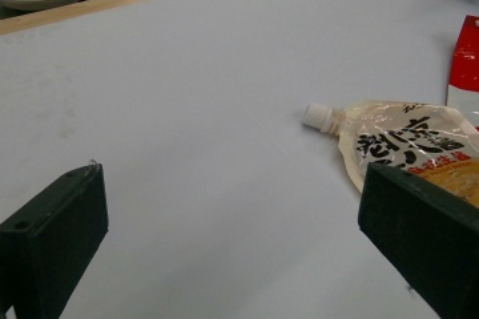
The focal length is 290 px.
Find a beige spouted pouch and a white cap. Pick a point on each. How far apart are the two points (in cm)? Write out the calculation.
Beige spouted pouch: pixel (419, 137), depth: about 19.8 cm
White cap: pixel (317, 118), depth: about 21.4 cm
Difference across the image: about 6.6 cm
Depth difference = 21.4 - 19.8 = 1.6 cm
Distance = sqrt(difference across the image^2 + depth difference^2) = sqrt(6.6^2 + 1.6^2) = 6.8 cm
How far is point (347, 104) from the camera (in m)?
0.241
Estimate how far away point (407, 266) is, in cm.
7.7
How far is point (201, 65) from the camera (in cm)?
27.4
